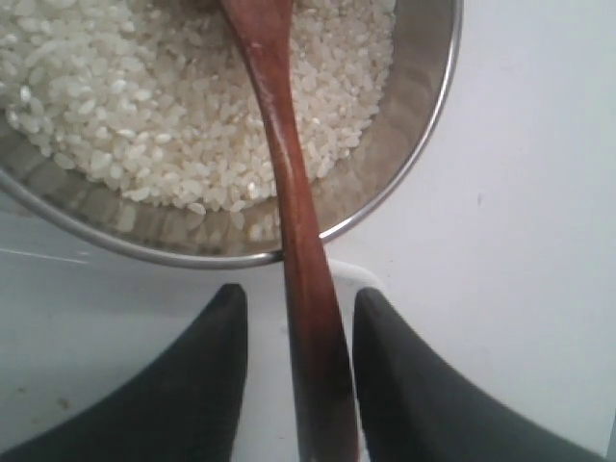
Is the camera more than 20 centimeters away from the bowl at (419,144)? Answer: no
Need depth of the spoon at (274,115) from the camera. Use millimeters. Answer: Roughly 107 millimeters.
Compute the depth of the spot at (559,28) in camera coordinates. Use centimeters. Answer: The spot at (559,28) sits about 28.4 centimeters away.
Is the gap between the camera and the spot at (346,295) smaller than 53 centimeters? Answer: yes
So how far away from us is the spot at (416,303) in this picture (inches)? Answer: Estimated at 9.3 inches.
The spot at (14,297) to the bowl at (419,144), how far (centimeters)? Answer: 13.3 centimeters or so.
